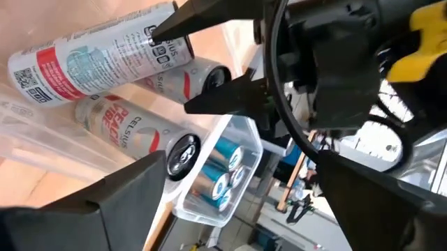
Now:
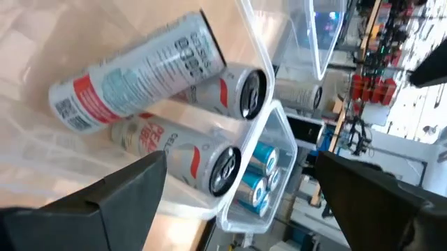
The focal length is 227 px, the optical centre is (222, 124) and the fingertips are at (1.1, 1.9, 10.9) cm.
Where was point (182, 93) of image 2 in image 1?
[151, 81]
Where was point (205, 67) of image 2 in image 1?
[172, 56]
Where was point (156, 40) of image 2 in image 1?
[127, 24]
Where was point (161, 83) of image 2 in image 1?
[128, 65]
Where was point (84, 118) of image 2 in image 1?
[45, 91]
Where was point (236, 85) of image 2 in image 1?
[200, 78]
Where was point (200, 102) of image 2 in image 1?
[166, 91]
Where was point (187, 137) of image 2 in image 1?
[150, 121]
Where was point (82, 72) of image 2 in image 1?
[48, 44]
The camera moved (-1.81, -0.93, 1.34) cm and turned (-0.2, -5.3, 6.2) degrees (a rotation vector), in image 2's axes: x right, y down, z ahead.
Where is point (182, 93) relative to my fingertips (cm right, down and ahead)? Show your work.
Match in image 1: (151, 81)
Lens distortion: small
Corrected for the turn = (151, 81) rotated by (0.2, 5.3, -6.2) degrees = (169, 88)
Disparity in x = 169 - 182 = -13 px
Pixels from centre = 169 - 222 = -53 px
Depth = (focal length * move right - pixels from centre * move ahead) / disparity = (227 * (-1.81) - (-53) * 1.34) / (-13) = (-410.87 - (-71.02)) / (-13) = -339.85 / (-13) = 26.1 cm
Right of the camera = (x - centre x) * depth / focal length = (182 - 222) * 26.1 / 227 = -4.6 cm
Down from the camera = (y - centre y) * depth / focal length = (93 - 124) * 26.1 / 227 = -3.6 cm
From the fingertips = (right, down, depth) - fingertips = (-4.6, -3.6, 26.1) - (1.1, 1.9, 10.9) = (-5.7, -5.5, 15.2) cm
Would closing now pinch that exact spot? no
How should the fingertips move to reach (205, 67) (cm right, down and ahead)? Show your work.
Match in image 1: (172, 56)
Lens distortion: small
Corrected for the turn = (172, 56) rotated by (0.2, 5.3, -6.2) degrees = (187, 61)
Disparity in x = 187 - 205 = -18 px
Pixels from centre = 187 - 222 = -35 px
Depth = (focal length * move right - pixels from centre * move ahead) / disparity = (227 * (-1.81) - (-35) * 1.34) / (-18) = (-410.87 - (-46.9)) / (-18) = -363.97 / (-18) = 20.2 cm
Right of the camera = (x - centre x) * depth / focal length = (205 - 222) * 20.2 / 227 = -1.5 cm
Down from the camera = (y - centre y) * depth / focal length = (67 - 124) * 20.2 / 227 = -5.1 cm
From the fingertips = (right, down, depth) - fingertips = (-1.5, -5.1, 20.2) - (1.1, 1.9, 10.9) = (-2.6, -7.0, 9.3) cm
Would closing now pinch that exact spot? no
